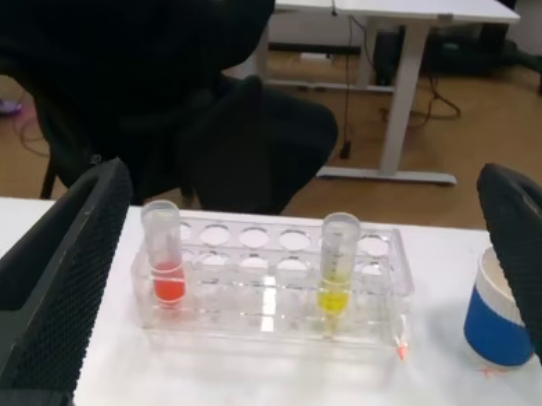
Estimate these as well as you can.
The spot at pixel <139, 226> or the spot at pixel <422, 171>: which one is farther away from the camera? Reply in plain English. The spot at pixel <422, 171>, I'd say.
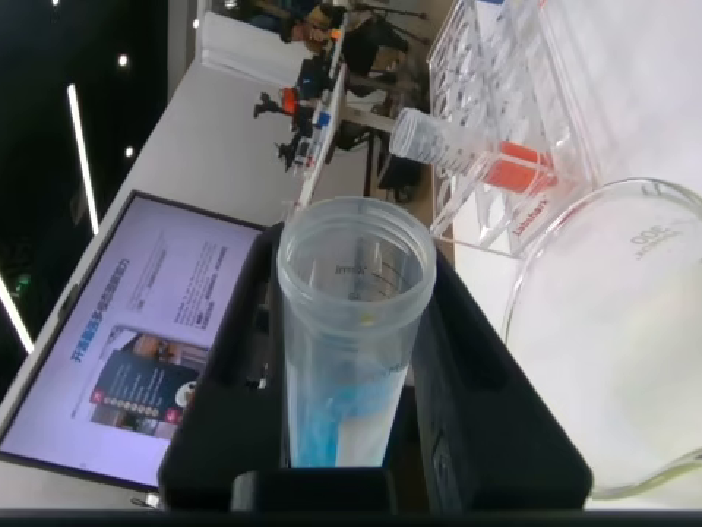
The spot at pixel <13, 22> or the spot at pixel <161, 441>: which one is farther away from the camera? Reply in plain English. The spot at pixel <13, 22>, I'd say.
